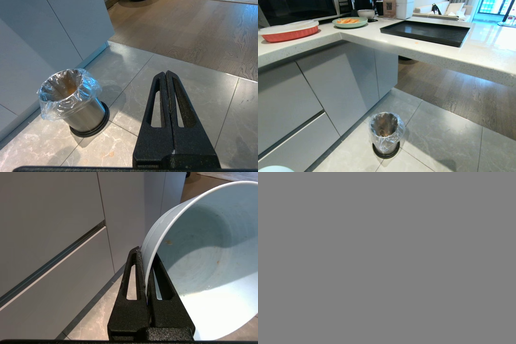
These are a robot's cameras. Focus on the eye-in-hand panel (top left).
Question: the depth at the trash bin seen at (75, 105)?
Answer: 62.5 centimetres.

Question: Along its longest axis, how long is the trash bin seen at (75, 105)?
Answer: 34.3 centimetres.

